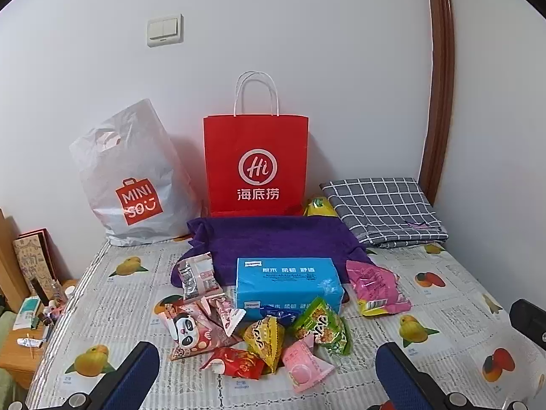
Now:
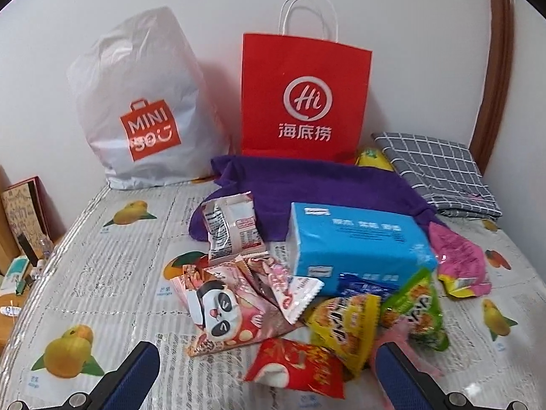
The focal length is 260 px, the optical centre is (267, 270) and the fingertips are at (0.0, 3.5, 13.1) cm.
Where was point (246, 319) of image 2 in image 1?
[202, 335]
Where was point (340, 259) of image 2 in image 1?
[265, 295]
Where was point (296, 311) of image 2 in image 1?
[231, 329]
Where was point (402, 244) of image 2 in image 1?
[313, 282]
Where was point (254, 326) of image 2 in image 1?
[206, 339]
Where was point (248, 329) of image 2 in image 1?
[203, 341]
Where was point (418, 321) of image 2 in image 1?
[321, 334]
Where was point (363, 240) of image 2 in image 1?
[282, 282]
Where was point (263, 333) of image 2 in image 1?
[213, 343]
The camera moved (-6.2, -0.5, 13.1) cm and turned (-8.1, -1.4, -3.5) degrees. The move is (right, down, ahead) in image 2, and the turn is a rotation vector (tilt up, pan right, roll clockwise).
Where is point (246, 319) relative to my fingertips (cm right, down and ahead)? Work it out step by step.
Match in image 1: (202, 335)
Lens distortion: too large to triangulate
Estimated depth ≈ 19.0 cm
Right of the camera = (x − centre x) × depth ÷ focal length = (246 − 267) × 19.0 ÷ 260 = -1.5 cm
Down from the camera = (y − centre y) × depth ÷ focal length = (319 − 270) × 19.0 ÷ 260 = 3.6 cm
From the fingertips = (right, down, depth) − fingertips = (-1.5, 3.6, 19.0) − (0.0, 3.5, 13.1) = (-1.5, 0.1, 5.9) cm
If I closed now, would that point be between the fingertips? no
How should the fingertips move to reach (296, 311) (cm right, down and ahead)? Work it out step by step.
Match in image 1: (231, 329)
Lens distortion: small
With the camera's turn undone = (231, 329) rotated by (8.1, 1.4, 3.5) degrees = (236, 289)
Parallax in x = 236 − 296 = -60 px
Pixels from centre = 236 − 267 = -31 px
Depth = (focal length × move right − pixels from centre × move ahead) ÷ parallax = (260 × (-6.2) − (-31) × 13.1) ÷ (-60) = (-1612 − (-406.1)) ÷ (-60) = -1205.9 ÷ (-60) = 20.1 cm
Right of the camera = (x − centre x) × depth ÷ focal length = (296 − 267) × 20.1 ÷ 260 = 2.2 cm
Down from the camera = (y − centre y) × depth ÷ focal length = (311 − 270) × 20.1 ÷ 260 = 3.2 cm
From the fingertips = (right, down, depth) − fingertips = (2.2, 3.2, 20.1) − (0.0, 3.5, 13.1) = (2.2, -0.3, 7.0) cm
If I closed now, would that point be between the fingertips? no
